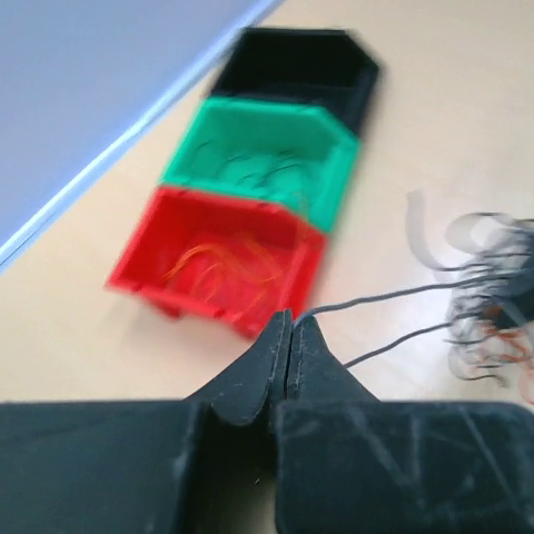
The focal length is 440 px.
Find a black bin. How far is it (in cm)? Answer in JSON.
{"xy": [290, 66], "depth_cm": 55.0}
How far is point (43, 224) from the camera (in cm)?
56.7
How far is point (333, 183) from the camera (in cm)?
45.6
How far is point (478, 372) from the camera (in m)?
0.39
